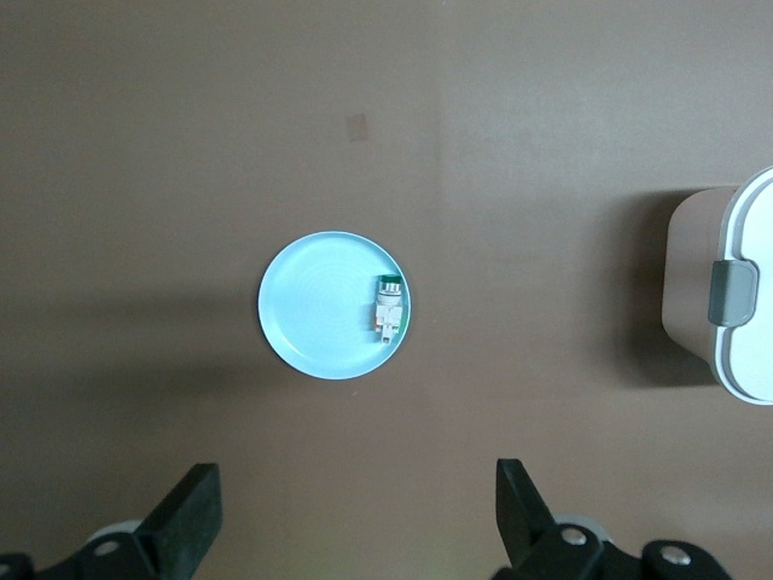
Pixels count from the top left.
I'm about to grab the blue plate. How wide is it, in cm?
18.6cm.
